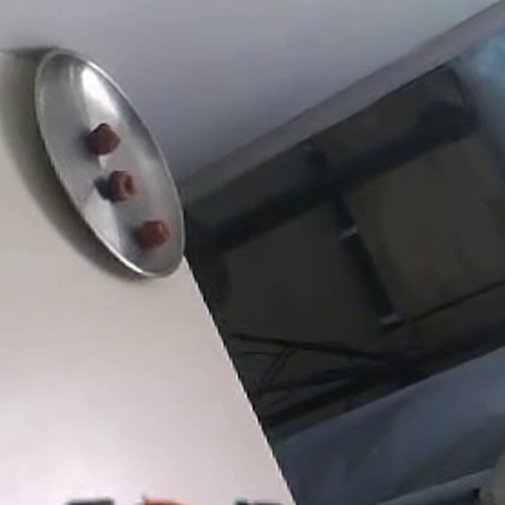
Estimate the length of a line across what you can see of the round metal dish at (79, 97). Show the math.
Actual size: about 20.3 cm
Opposite edges: (45, 57), (172, 269)
Size in the image = sqrt((172 - 45)^2 + (269 - 57)^2) = 247 px
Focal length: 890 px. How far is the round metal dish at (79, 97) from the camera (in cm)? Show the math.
Distance from the camera = focal length * actual size / size in the image = 890 * 20.3 / 247 = 73.1 cm
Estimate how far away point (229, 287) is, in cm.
304.8
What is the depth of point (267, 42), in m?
0.988
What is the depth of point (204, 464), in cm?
70.8
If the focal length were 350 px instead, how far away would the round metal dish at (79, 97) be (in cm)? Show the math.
Distance from the camera = focal length * actual size / size in the image = 350 * 20.3 / 247 = 28.8 cm
